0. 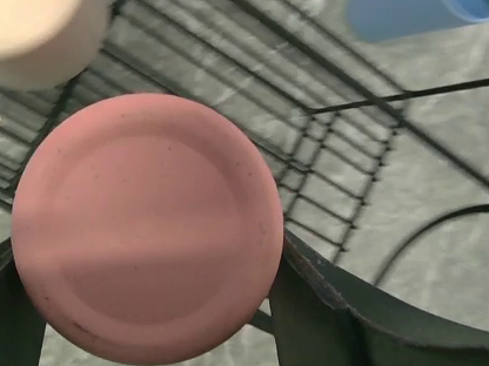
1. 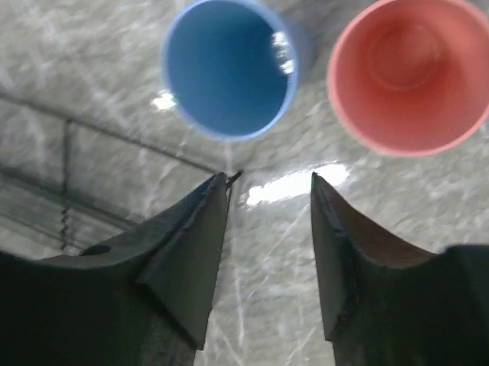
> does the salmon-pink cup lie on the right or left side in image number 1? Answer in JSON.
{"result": "right"}
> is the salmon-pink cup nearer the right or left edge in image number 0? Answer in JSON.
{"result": "left"}
